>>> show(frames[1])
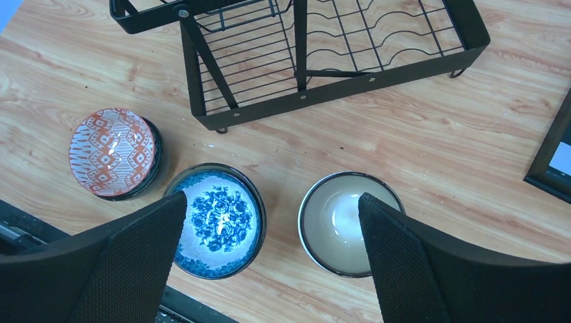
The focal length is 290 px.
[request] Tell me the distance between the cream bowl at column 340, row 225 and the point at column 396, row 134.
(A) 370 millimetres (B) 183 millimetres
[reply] B
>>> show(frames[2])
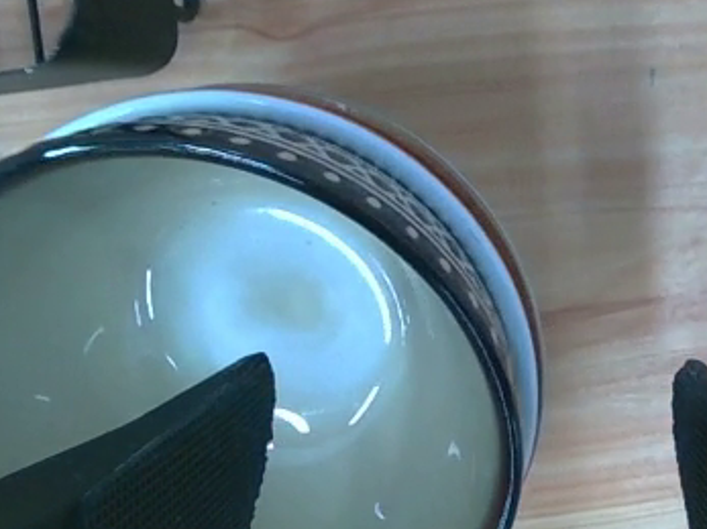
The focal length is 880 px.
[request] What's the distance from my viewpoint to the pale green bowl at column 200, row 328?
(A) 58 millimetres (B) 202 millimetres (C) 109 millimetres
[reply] B
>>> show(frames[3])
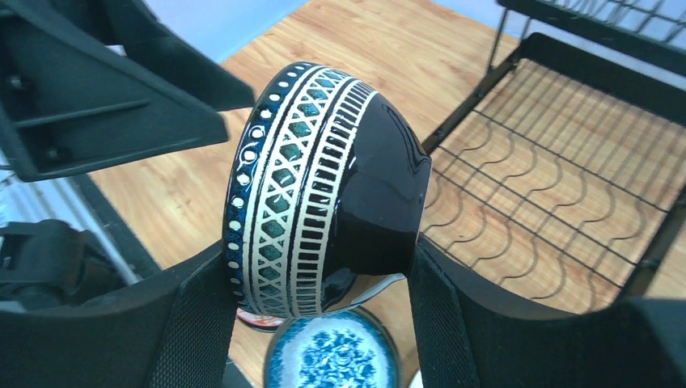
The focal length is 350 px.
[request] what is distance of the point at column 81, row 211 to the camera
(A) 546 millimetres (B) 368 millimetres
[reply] A
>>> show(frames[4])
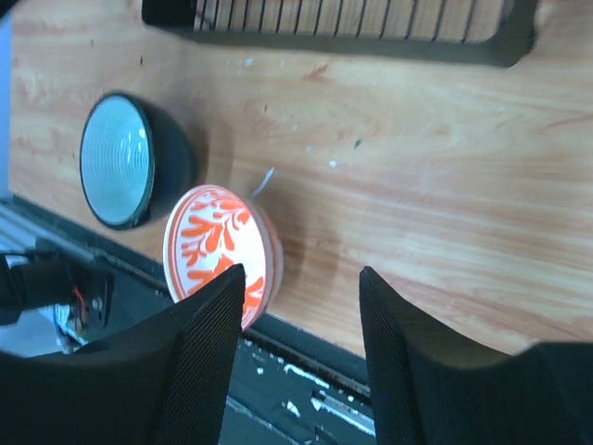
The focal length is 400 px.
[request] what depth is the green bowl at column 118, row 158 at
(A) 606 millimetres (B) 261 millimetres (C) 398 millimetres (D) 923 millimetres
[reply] C
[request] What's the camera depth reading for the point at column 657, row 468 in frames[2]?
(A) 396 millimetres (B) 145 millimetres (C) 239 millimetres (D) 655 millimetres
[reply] C
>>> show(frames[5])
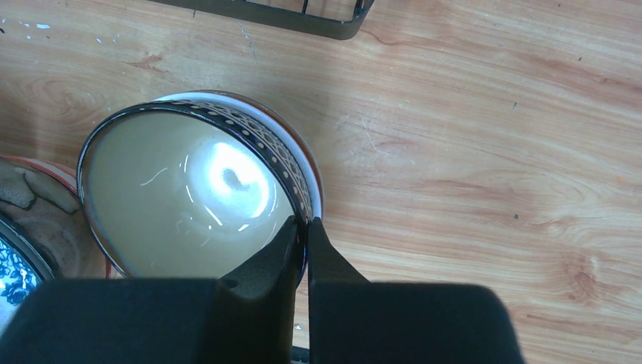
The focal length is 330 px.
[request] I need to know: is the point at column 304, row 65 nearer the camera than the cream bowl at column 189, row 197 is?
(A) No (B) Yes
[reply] A
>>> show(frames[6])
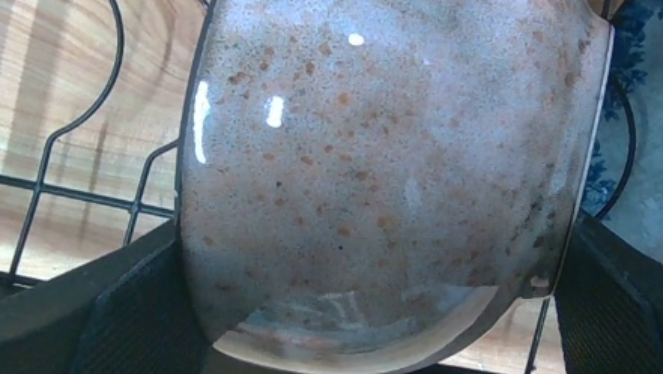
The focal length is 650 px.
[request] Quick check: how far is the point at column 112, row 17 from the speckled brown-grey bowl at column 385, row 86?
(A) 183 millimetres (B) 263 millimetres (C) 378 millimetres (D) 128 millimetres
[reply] A
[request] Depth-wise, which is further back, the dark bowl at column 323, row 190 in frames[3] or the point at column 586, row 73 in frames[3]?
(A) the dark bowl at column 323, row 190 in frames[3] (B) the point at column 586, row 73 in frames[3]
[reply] B
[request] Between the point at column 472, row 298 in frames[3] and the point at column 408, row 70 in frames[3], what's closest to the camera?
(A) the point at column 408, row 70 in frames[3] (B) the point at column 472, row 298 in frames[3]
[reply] B
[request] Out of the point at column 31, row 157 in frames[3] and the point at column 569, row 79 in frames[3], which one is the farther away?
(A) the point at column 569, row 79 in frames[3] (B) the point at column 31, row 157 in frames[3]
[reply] A
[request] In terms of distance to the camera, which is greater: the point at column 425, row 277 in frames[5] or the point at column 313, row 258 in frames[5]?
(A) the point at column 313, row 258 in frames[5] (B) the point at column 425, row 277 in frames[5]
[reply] B
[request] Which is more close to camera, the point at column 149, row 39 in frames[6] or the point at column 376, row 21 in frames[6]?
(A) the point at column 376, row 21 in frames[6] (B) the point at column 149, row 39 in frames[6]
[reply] A
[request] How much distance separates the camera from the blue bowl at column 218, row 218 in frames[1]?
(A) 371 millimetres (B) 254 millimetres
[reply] A
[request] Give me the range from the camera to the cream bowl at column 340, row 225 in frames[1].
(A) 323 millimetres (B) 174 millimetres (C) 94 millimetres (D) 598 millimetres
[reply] A
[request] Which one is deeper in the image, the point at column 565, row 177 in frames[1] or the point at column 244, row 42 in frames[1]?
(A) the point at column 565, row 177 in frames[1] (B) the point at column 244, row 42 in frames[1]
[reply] B
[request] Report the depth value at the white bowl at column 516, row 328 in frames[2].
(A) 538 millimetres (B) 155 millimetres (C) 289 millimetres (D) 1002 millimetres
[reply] B
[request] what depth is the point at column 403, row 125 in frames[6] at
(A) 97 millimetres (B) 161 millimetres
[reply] A
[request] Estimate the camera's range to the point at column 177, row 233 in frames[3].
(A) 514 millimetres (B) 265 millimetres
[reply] A
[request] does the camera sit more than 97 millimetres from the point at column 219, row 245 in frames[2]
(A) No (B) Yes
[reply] B
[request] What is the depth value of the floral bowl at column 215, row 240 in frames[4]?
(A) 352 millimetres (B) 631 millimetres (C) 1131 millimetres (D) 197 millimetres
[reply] A
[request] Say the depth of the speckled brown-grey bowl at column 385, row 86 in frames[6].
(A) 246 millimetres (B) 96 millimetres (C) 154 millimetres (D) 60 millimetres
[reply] B
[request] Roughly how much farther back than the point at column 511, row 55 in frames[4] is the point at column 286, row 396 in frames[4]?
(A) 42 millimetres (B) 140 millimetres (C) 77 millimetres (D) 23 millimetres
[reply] B
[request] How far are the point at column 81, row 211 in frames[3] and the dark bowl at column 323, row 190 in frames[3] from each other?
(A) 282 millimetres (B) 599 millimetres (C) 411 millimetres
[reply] B
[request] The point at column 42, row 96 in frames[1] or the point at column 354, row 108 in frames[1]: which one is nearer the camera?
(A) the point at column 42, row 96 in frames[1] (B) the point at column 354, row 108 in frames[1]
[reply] B
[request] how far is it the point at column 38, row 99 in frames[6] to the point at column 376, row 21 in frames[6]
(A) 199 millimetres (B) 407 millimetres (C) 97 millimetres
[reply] A
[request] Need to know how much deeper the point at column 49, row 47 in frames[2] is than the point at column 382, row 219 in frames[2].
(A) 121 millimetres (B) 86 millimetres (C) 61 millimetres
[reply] A
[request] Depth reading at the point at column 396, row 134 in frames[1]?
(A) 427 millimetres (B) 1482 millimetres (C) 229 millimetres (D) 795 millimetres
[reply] A
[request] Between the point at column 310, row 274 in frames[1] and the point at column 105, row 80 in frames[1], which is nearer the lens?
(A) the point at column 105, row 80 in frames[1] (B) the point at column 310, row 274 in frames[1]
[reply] B
